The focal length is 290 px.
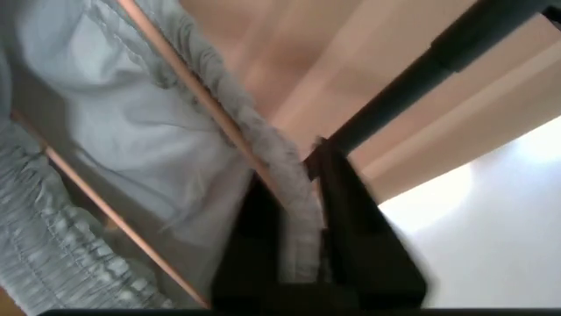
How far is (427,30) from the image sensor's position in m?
0.449

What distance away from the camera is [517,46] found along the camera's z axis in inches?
20.73

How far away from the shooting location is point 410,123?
721mm

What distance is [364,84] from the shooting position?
0.556 meters
